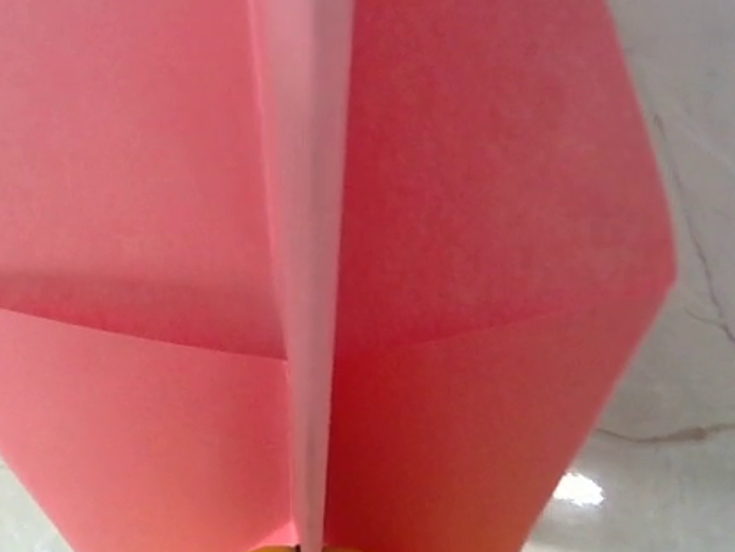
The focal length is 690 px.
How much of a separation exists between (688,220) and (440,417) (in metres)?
0.038

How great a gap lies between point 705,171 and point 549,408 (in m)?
0.034

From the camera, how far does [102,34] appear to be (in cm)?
8.8

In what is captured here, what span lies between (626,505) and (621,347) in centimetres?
2.4

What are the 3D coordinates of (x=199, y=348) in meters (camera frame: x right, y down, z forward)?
(-0.023, 0.010, 0.092)

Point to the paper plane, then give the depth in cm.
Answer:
(287, 246), 9.0 cm

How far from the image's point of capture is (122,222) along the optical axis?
0.306ft

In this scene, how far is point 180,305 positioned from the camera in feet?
0.304

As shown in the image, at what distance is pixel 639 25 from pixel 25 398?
0.092m

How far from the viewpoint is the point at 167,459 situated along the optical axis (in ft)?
0.308

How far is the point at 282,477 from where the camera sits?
93 mm

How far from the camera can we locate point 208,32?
8.6 centimetres

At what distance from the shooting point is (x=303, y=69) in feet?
0.278

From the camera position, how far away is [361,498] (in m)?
0.091

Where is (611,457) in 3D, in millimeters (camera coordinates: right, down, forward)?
(33, 25, 96)
